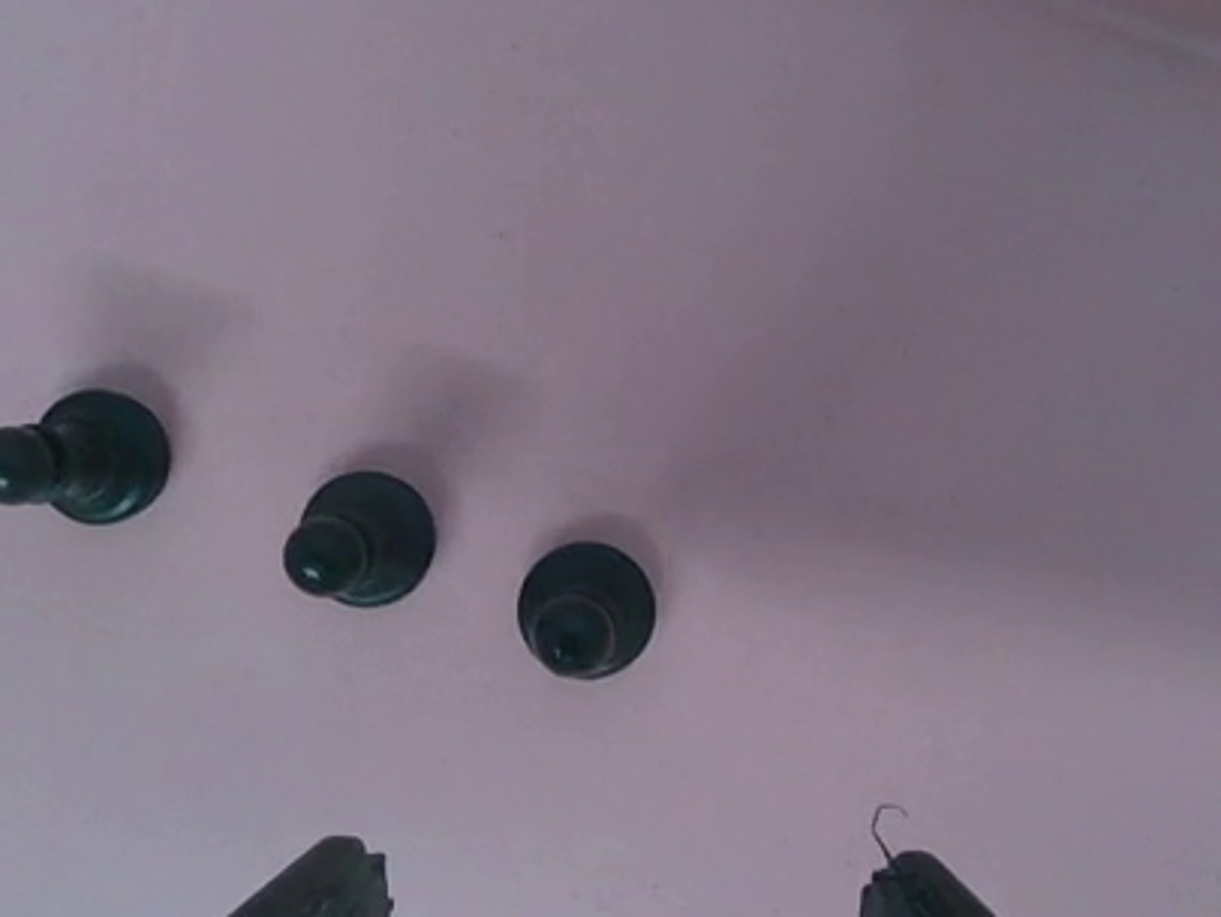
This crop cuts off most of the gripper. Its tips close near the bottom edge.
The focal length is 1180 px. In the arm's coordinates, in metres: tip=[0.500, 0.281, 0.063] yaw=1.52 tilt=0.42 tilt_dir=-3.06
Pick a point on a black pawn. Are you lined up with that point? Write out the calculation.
Black pawn: pixel (94, 464)
Going straight down, the gripper lands at: (657, 771)
Error right in the image ≈ -0.062 m
Error up in the image ≈ 0.035 m
Image right, in the arm's axes = (cos(yaw), sin(yaw)) = (cos(1.52), sin(1.52)) = (0.051, 0.999)
Image up, in the arm's axes = (-sin(yaw), cos(yaw)) = (-0.999, 0.051)
Move = error right × image right + error up × image up = -0.062 × (0.051, 0.999) + 0.035 × (-0.999, 0.051) = (-0.038, -0.060) m
New position = tip + move = (0.500, 0.281) + (-0.038, -0.060) = (0.462, 0.221) m
Length of the move = √((-0.038)² + (-0.060)²) = 0.071 m
Lined up (within 0.02 m)? 0.071 ≥ 0.02, so no
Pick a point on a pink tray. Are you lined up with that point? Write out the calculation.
Pink tray: pixel (1036, 278)
Going straight down, the gripper lands at: (657, 771)
Error right in the image ≈ 0.042 m
Error up in the image ≈ 0.057 m
Image right, in the arm's axes = (cos(yaw), sin(yaw)) = (cos(1.52), sin(1.52)) = (0.051, 0.999)
Image up, in the arm's axes = (-sin(yaw), cos(yaw)) = (-0.999, 0.051)
Move = error right × image right + error up × image up = 0.042 × (0.051, 0.999) + 0.057 × (-0.999, 0.051) = (-0.055, 0.045) m
New position = tip + move = (0.500, 0.281) + (-0.055, 0.045) = (0.445, 0.326) m
Length of the move = √((-0.055)² + 0.045²) = 0.071 m
Lined up (within 0.02 m)? 0.071 ≥ 0.02, so no
